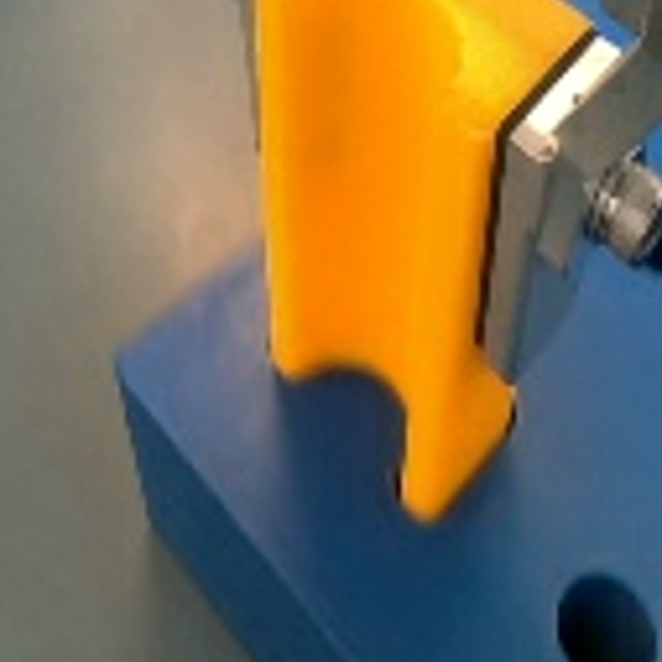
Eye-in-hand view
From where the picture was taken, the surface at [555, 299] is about 12.6 cm away.
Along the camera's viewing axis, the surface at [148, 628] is 20.8 cm out.
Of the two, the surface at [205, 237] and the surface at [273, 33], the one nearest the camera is the surface at [273, 33].
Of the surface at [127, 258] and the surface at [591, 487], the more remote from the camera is the surface at [127, 258].
